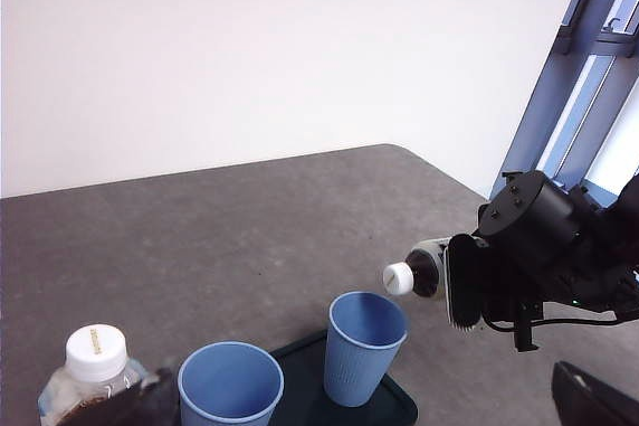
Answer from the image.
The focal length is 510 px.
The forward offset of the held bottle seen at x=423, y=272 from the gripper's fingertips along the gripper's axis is 33.9 centimetres.
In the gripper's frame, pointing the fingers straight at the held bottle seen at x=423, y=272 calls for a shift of 5.4 centimetres to the right and 11.0 centimetres down.
